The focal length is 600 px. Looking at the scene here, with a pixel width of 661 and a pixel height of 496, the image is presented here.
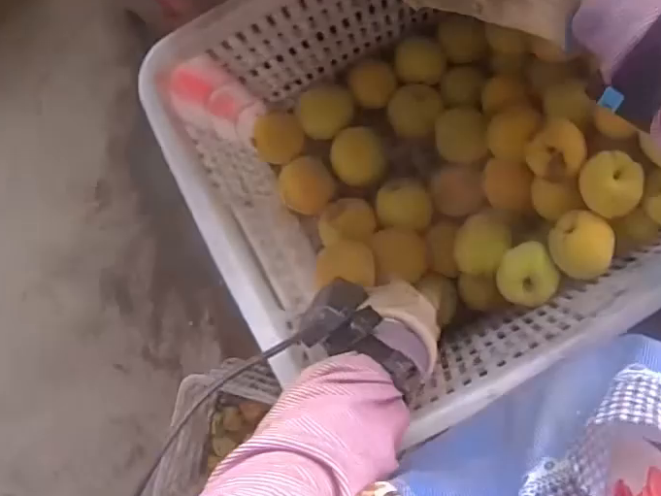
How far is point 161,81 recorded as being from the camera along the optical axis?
1.401 feet

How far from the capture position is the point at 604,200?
0.493 metres

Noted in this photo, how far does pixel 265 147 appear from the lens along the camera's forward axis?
0.661 metres

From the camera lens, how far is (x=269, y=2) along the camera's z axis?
42.6cm

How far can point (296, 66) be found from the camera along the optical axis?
1.898ft

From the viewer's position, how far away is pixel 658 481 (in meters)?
0.192

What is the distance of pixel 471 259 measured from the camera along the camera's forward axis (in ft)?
1.894

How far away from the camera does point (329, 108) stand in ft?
2.117

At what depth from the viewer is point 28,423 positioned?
170.1 cm

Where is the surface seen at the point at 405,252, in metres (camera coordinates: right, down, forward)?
(0.079, 0.005, 0.629)
